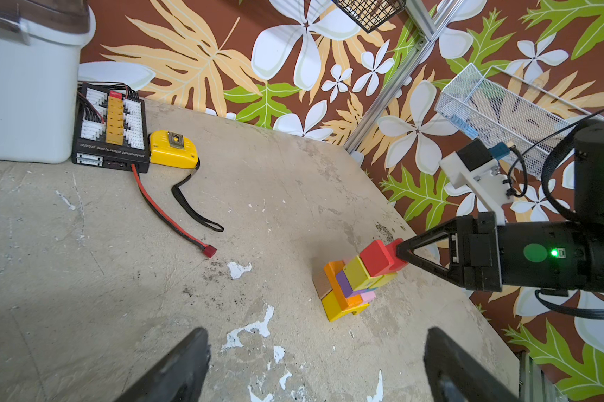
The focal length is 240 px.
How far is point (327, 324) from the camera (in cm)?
30.5
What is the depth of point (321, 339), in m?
0.286
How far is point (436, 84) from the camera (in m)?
0.694
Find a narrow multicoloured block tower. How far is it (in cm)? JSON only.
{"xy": [348, 283], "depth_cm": 28.8}
